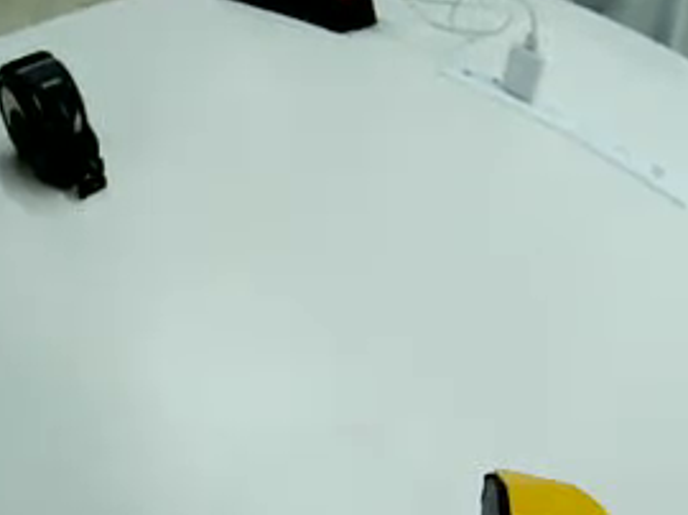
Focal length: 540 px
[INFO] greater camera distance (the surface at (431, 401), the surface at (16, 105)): The surface at (16, 105).
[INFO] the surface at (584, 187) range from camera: 42.3 cm.
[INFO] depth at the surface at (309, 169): 37.9 cm.
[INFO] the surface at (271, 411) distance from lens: 24.6 cm.
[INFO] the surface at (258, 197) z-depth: 34.9 cm.
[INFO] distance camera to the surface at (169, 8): 56.7 cm.
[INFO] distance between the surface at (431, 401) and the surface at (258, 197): 17.3 cm.
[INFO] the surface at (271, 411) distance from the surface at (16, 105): 27.1 cm.
